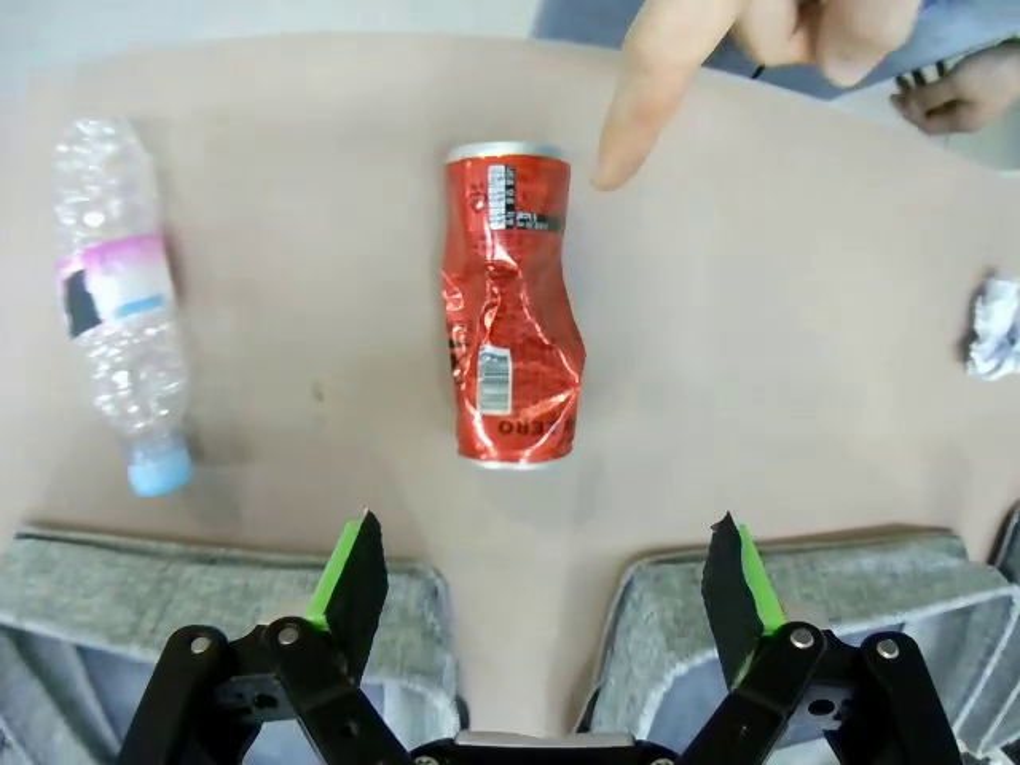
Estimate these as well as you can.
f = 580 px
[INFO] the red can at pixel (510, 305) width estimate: 5 cm
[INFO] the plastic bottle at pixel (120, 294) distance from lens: 19 cm
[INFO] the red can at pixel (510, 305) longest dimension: 13 cm
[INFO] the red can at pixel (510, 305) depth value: 22 cm
